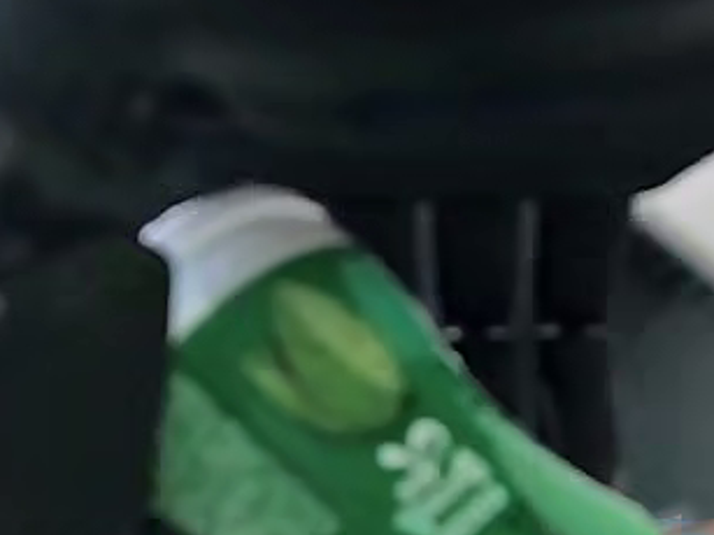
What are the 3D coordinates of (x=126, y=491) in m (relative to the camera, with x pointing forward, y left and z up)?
(0.084, 0.027, -0.027)

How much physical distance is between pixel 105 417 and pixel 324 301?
2.9 centimetres

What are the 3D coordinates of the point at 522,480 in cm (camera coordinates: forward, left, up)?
(8.8, -2.2, -2.8)

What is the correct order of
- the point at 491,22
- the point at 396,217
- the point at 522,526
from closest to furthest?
1. the point at 491,22
2. the point at 522,526
3. the point at 396,217

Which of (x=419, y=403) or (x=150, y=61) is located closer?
(x=150, y=61)

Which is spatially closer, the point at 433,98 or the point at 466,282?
the point at 433,98

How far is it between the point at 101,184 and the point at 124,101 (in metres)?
0.011

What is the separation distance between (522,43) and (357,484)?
55mm

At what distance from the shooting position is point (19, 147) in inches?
2.89

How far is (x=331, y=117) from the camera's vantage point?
0.226 ft

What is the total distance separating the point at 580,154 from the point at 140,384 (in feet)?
0.180

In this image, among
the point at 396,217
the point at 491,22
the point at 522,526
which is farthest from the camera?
the point at 396,217

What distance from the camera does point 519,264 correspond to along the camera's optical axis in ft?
0.401

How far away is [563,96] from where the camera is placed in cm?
6.7

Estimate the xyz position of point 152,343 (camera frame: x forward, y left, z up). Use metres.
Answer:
(0.082, 0.023, -0.009)

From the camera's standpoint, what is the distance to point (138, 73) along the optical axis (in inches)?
2.64

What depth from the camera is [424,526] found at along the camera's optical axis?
8.6 cm

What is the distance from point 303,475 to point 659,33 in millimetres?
64

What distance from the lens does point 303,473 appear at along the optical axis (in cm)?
8.8

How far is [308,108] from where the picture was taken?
0.068 m

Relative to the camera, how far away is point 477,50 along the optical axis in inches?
2.46

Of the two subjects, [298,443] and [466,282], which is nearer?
[298,443]

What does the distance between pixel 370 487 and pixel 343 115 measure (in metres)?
0.046
